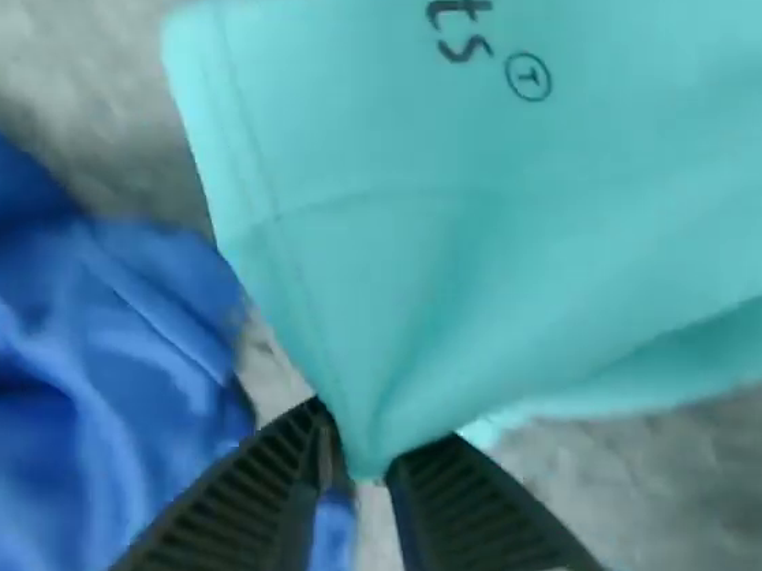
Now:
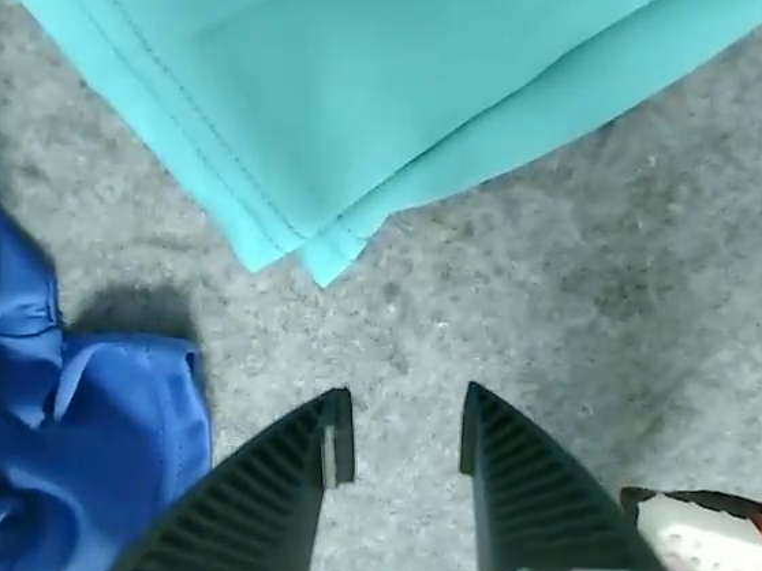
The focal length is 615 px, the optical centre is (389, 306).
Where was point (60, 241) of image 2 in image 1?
[271, 403]
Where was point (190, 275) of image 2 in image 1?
hidden
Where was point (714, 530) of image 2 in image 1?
out of view
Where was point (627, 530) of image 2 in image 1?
on the gripper
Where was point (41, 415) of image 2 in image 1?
hidden
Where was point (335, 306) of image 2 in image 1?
hidden
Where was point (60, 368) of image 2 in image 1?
hidden
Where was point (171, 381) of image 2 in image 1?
[334, 536]
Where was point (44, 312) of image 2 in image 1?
hidden
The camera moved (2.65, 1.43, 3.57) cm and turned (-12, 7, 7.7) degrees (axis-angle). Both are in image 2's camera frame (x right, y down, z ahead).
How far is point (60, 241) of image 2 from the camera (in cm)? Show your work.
In image 1: (271, 403)
Lens distortion: small
Corrected for the turn = (271, 403) rotated by (12, -7, -7.7) degrees = (199, 295)
Parallax in x = 199 − 60 = 139 px
Pixels from centre = 199 − 389 = -190 px
Depth = (focal length × move right − pixels from centre × move ahead) / parallax = (615 × 2.65 − (-190) × 3.57) / 139 = (1629.75 − (-678.3)) / 139 = 2308.05 / 139 = 16.6 cm
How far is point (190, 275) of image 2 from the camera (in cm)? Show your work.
In image 1: hidden, so can't triangulate
Estimated depth ≈ 17.7 cm
